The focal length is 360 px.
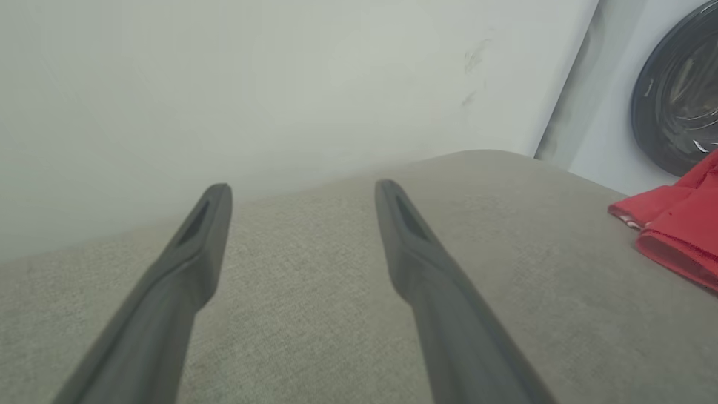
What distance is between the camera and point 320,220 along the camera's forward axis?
1.012 ft

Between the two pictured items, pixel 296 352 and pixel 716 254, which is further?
pixel 716 254

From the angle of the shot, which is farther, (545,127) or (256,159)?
(545,127)

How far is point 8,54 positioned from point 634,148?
48.81 inches

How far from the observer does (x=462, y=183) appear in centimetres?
41.9

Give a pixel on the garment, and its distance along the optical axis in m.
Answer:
[716,236], 0.345 m

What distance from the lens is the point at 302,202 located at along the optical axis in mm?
338

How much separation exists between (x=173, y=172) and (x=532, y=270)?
375 mm

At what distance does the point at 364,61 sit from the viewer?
20.68 inches

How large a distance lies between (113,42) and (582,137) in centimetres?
103.0

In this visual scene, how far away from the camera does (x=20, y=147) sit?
0.295 m

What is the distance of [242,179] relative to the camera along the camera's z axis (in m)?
0.475

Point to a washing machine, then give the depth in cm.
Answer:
(716, 80), 87.7 cm

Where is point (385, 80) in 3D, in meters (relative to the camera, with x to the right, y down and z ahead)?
(0.042, -0.194, 0.571)

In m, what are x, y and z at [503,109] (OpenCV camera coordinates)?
(0.329, -0.214, 0.851)

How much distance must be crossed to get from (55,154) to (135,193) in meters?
0.089

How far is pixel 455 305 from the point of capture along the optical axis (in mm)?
72

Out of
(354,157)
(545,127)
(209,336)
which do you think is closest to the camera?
(209,336)

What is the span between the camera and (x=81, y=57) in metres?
0.294
